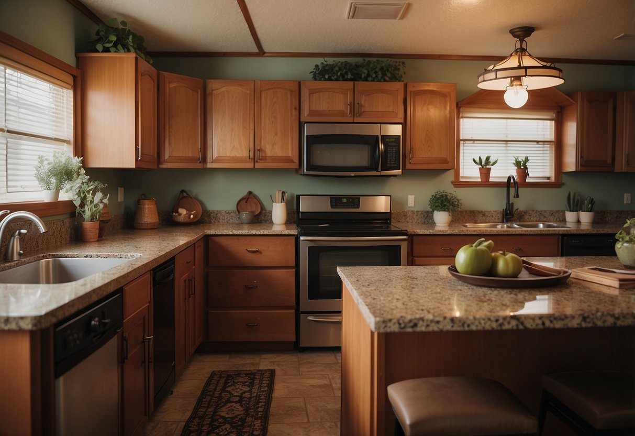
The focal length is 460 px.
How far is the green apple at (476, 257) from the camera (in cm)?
149.9
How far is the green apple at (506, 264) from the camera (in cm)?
149.9
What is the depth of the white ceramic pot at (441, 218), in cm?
374.2
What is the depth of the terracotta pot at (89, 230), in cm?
275.2
